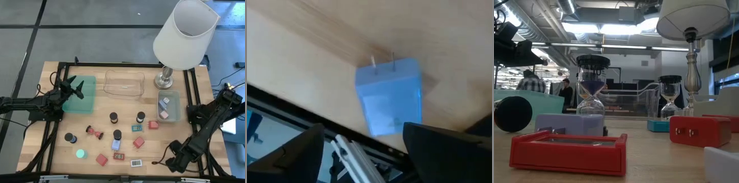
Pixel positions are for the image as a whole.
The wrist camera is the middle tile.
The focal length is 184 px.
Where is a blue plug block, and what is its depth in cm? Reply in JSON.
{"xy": [390, 104], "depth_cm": 13.4}
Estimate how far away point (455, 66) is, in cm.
14.3
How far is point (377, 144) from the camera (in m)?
0.214
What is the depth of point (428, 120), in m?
0.179
